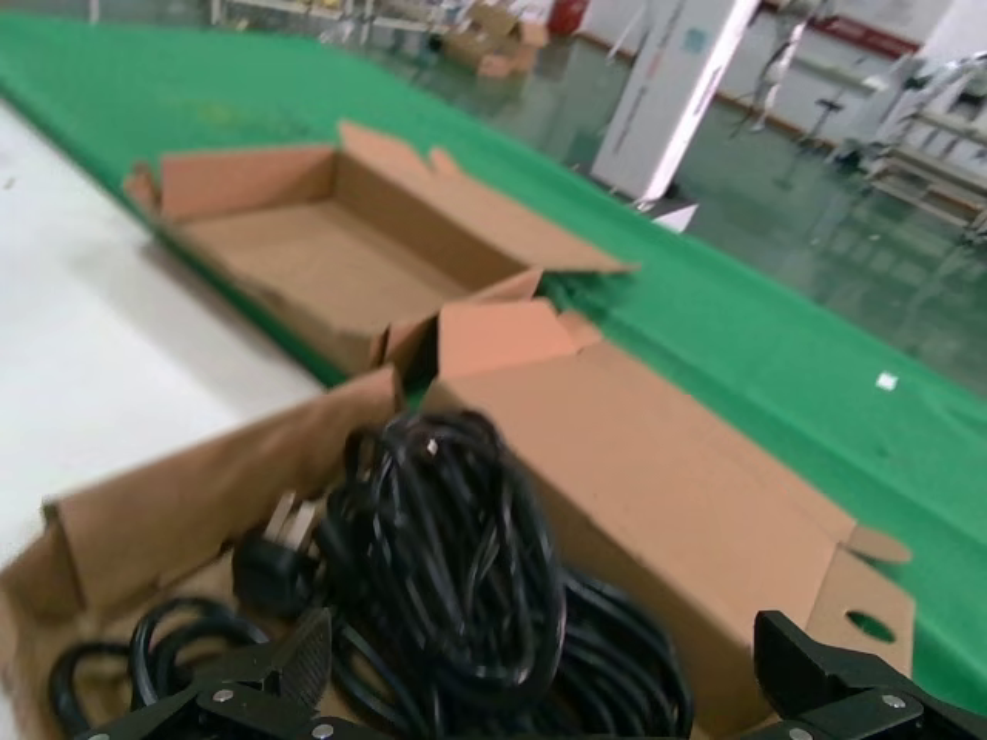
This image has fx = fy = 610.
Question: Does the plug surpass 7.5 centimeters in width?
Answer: nope

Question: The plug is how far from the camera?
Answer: 25.6 centimeters

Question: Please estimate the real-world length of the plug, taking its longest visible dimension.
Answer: 5.5 centimeters

